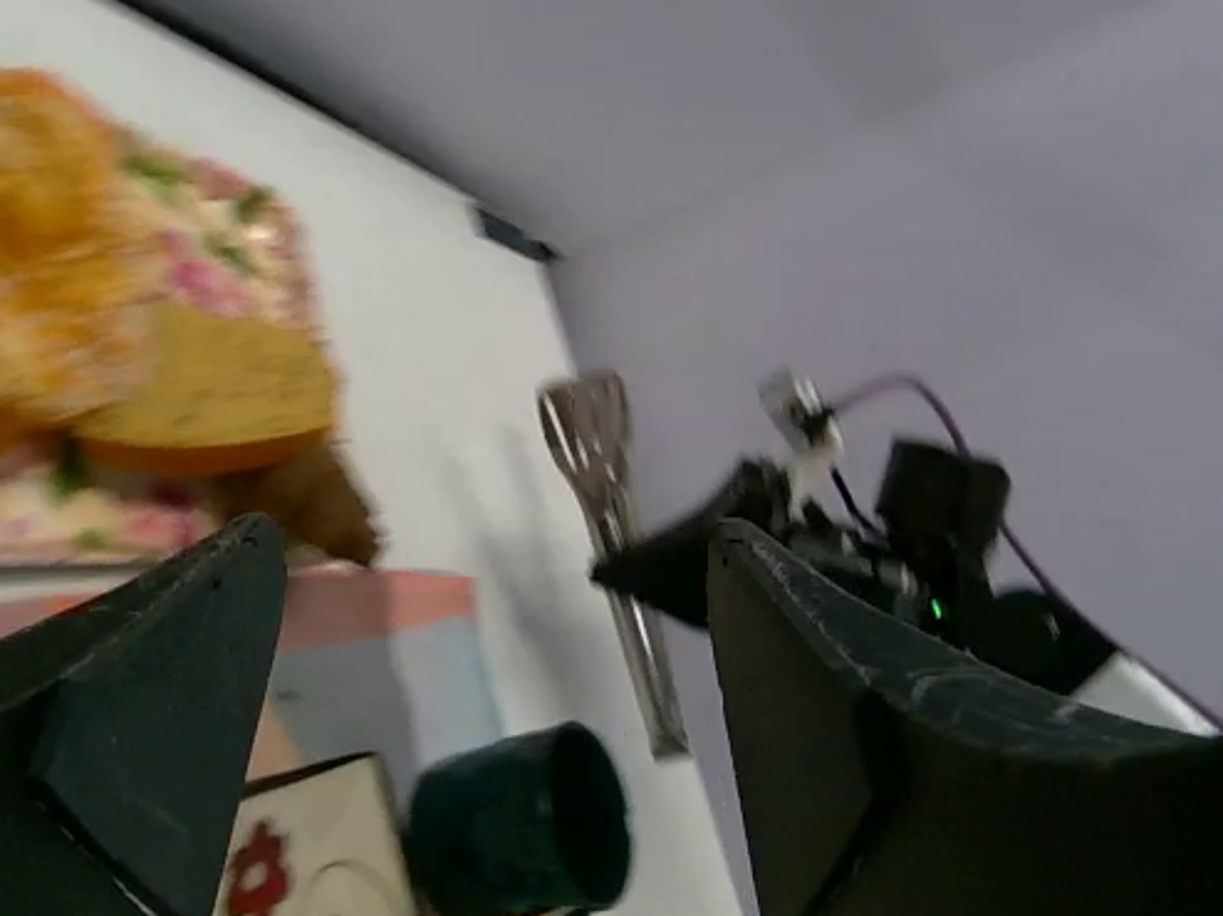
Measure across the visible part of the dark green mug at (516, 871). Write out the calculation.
Physical span ≈ 10.8 cm
Endpoints: (426, 896), (629, 841)
Span in the image = √((629 − 426)² + (896 − 841)²) = 210 px
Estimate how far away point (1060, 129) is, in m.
0.788
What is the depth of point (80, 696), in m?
0.084
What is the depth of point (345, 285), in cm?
61.5
